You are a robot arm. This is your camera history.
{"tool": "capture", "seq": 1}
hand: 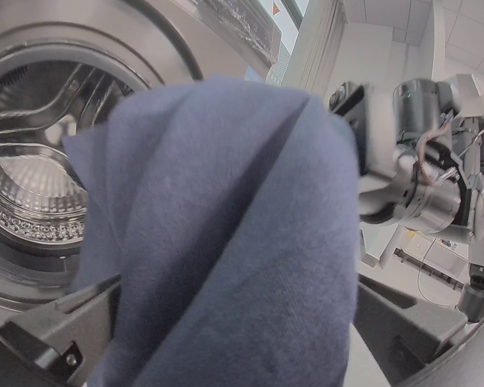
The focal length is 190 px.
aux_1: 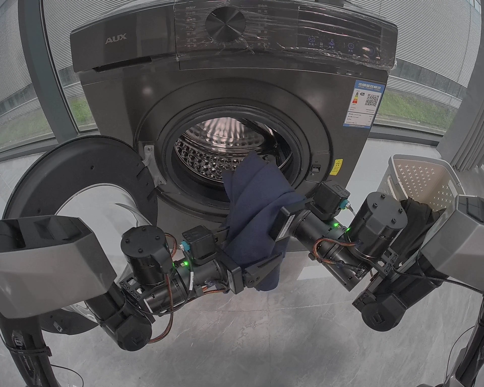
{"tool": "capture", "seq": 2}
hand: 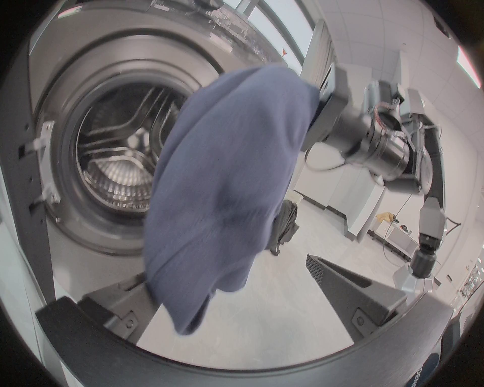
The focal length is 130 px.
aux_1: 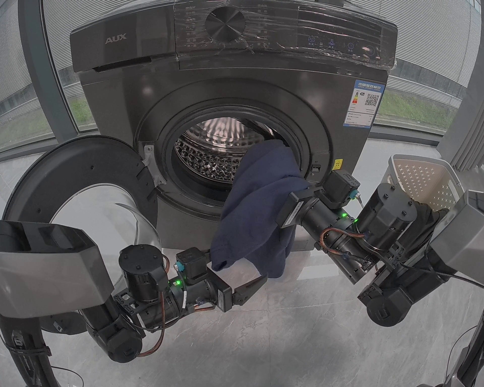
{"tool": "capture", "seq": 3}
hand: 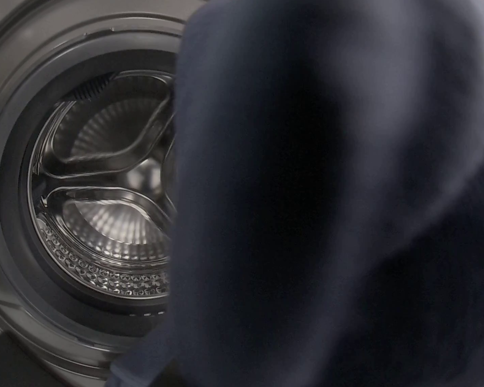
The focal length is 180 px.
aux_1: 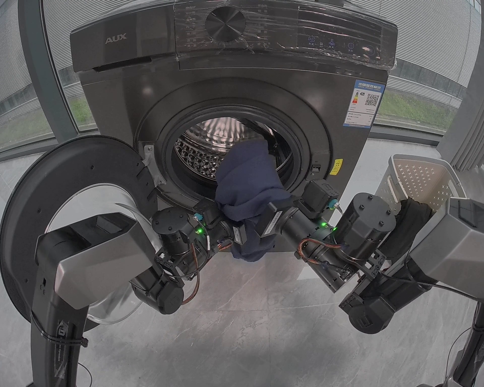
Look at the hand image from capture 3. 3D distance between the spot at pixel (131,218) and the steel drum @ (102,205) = 7.5 cm.
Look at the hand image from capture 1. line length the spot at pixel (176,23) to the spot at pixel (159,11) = 2.6 cm.
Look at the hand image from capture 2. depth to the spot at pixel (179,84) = 16.6 cm.
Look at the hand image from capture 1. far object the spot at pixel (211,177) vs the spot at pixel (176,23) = The spot at pixel (176,23).
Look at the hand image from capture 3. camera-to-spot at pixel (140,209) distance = 38.5 cm.
